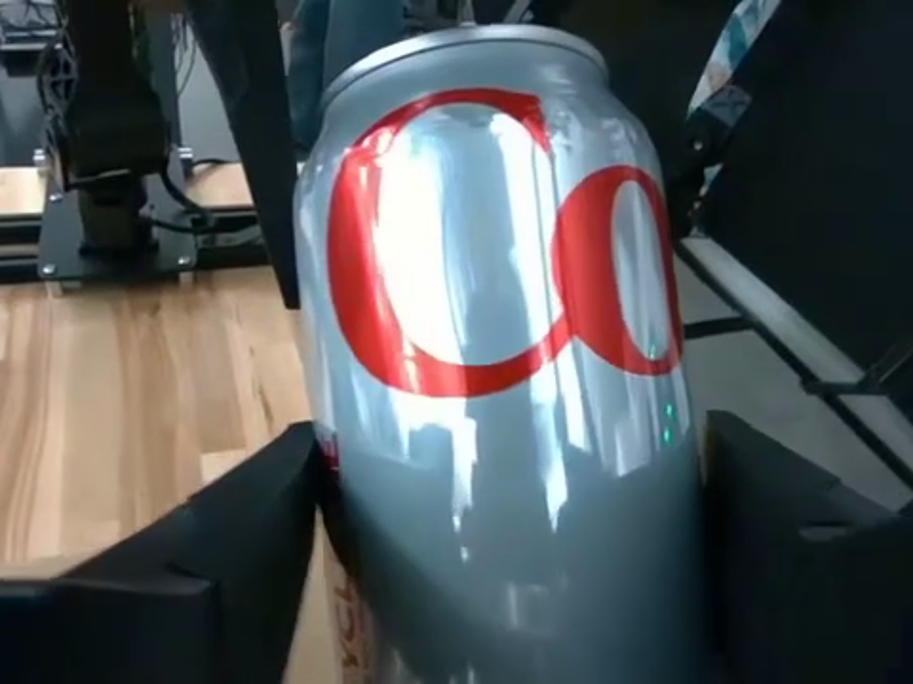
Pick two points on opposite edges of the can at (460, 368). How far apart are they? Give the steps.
Physical size ≈ 5.4 cm
Edge pixels: (309, 387), (681, 342)
Apparent size = √((681 - 309)² + (387 - 342)²) = 375 px
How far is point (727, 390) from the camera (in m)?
1.631
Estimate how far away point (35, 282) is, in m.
0.504
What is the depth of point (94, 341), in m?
0.474
